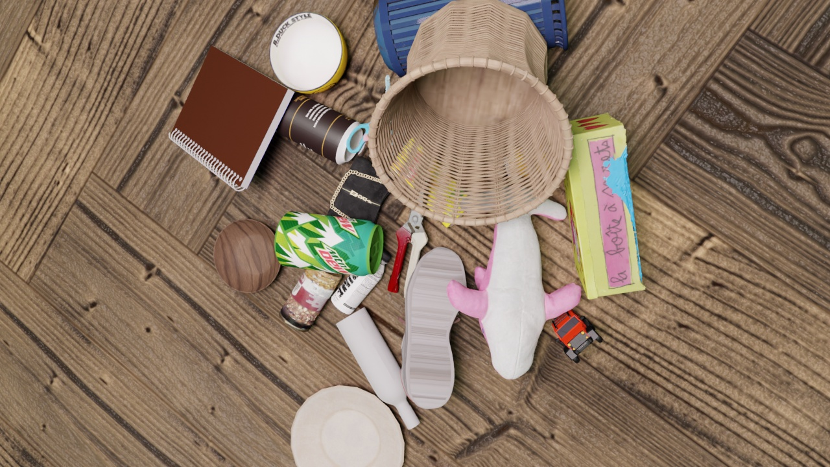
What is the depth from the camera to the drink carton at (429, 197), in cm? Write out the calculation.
Opposite edges: (399, 151), (462, 216)
Actual span across the view ≈ 13.5 cm
Span in the image = sqrt((462 - 399)^2 + (216 - 151)^2) = 91 px
Focal length ≈ 600 px
Depth = focal length * actual span / span in the image = 600 * 13.5 / 91 = 89.0 cm
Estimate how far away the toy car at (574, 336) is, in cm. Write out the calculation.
Opposite edges: (551, 321), (579, 361)
Actual span across the view ≈ 6.8 cm
Span in the image = sqrt((579 - 551)^2 + (361 - 321)^2) = 49 px
Depth = focal length * actual span / span in the image = 600 * 6.8 / 49 = 83.3 cm
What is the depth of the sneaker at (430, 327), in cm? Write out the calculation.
Opposite edges: (440, 247), (422, 408)
Actual span across the view ≈ 24.2 cm
Span in the image = sqrt((440 - 422)^2 + (408 - 247)^2) = 162 px
Depth = focal length * actual span / span in the image = 600 * 24.2 / 162 = 89.6 cm
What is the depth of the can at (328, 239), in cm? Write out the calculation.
Opposite edges: (274, 238), (383, 252)
Actual span across the view ≈ 16.2 cm
Span in the image = sqrt((383 - 274)^2 + (252 - 238)^2) = 110 px
Depth = focal length * actual span / span in the image = 600 * 16.2 / 110 = 88.4 cm
